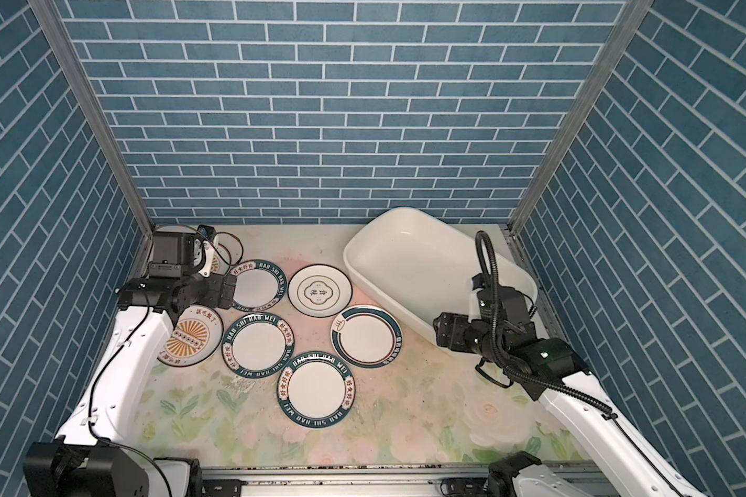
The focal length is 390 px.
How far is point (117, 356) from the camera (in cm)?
46.9
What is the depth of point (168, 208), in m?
1.225
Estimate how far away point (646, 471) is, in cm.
42.6
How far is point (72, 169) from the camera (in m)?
0.893
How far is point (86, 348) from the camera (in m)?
0.949
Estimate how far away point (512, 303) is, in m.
0.574
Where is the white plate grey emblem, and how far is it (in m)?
(318, 289), 1.074 m
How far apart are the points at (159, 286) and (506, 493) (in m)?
0.668
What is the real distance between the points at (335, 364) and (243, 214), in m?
0.588
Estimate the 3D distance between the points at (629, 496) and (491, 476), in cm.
26.7
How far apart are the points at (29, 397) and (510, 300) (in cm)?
89.3
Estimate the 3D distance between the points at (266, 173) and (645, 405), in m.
1.037
